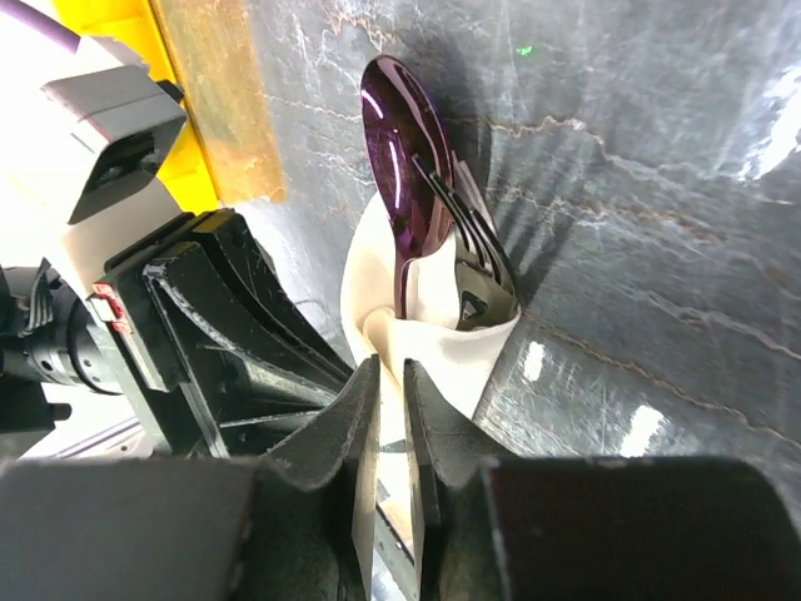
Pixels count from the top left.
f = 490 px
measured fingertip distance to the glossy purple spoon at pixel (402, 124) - 2.8 inches
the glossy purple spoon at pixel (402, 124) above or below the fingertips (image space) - above
